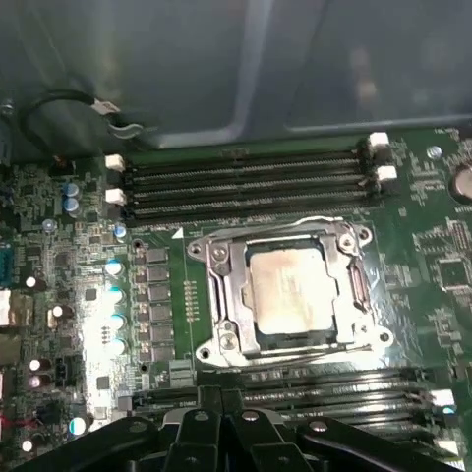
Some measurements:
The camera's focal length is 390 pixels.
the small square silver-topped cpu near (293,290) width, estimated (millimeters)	44
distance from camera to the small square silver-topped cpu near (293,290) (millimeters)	205
